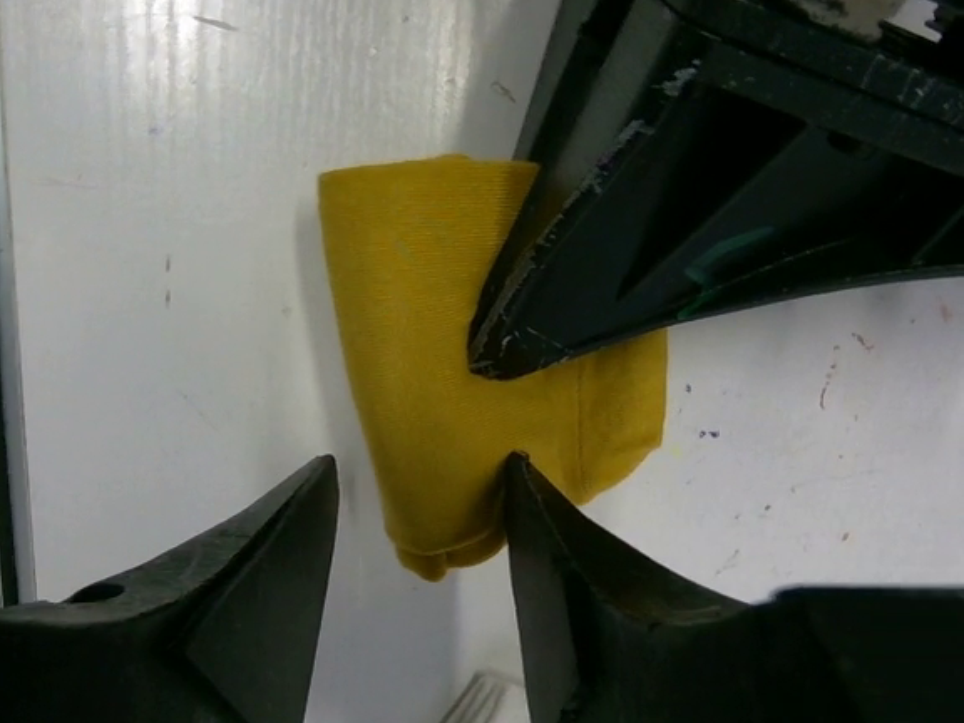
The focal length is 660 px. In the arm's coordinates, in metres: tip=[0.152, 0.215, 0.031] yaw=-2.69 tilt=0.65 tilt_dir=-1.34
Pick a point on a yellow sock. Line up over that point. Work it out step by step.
Yellow sock: at (420, 337)
Where the gripper would land: (418, 473)
Offset right in the image: about 0.001 m
Offset up in the image: about 0.032 m
Image right, in the arm's axes = (cos(yaw), sin(yaw)) = (cos(-2.69), sin(-2.69)) = (-0.900, -0.436)
Image up, in the arm's axes = (-sin(yaw), cos(yaw)) = (0.436, -0.900)
Move = offset right * image right + offset up * image up = 0.001 * (-0.900, -0.436) + 0.032 * (0.436, -0.900) = (0.013, -0.029) m
Goal = tip + move = (0.152, 0.215) + (0.013, -0.029) = (0.165, 0.186) m
Length of the move = sqrt(0.013^2 + (-0.029)^2) = 0.032 m
Lined up before moving (within 0.02 m)? 0.032 >= 0.02, so no
